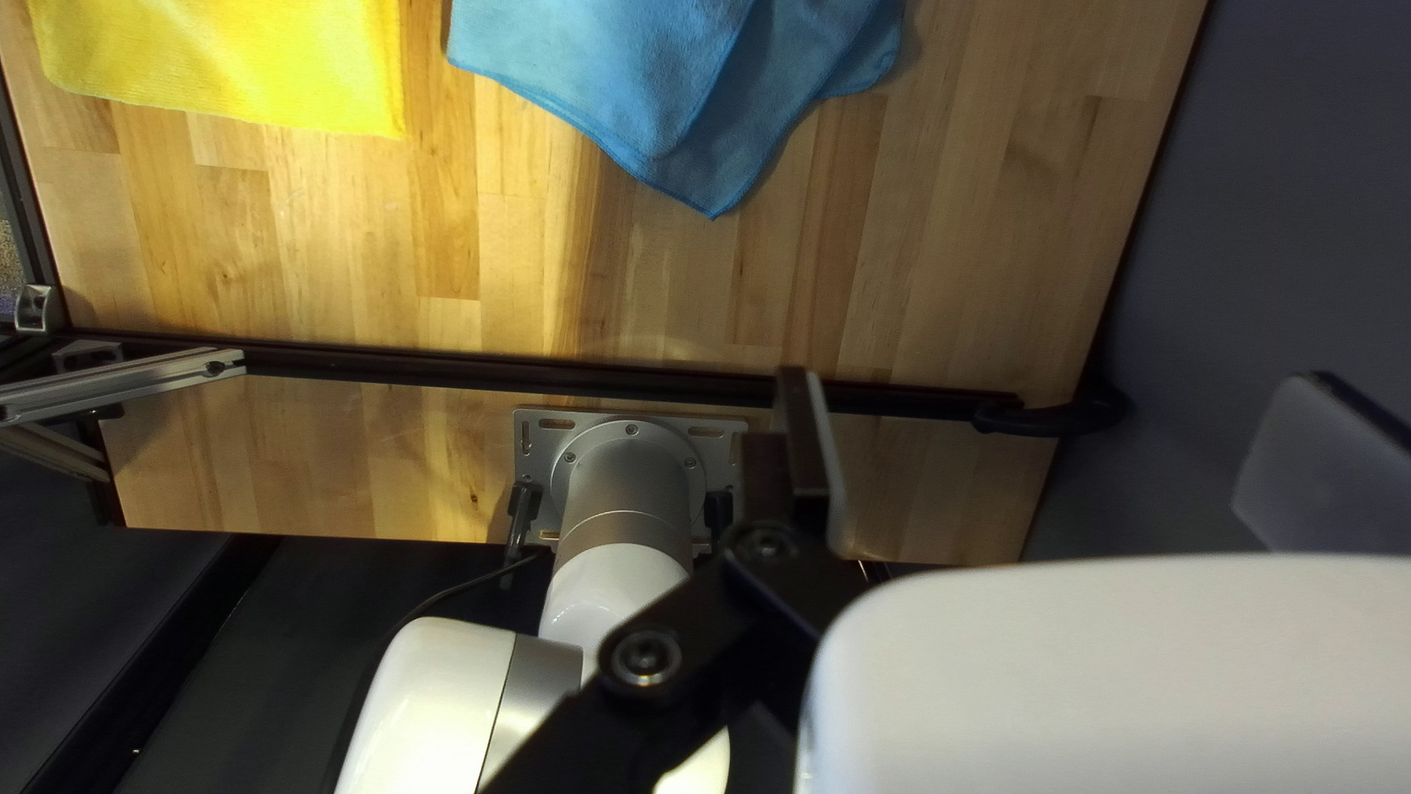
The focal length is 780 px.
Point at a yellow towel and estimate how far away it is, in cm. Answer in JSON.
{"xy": [272, 62], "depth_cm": 48.9}
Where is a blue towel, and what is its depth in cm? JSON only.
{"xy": [683, 78], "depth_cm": 49.2}
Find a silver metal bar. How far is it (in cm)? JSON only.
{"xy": [41, 398], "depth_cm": 47.3}
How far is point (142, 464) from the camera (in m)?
0.604
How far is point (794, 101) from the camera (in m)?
0.517
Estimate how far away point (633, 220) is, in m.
0.553
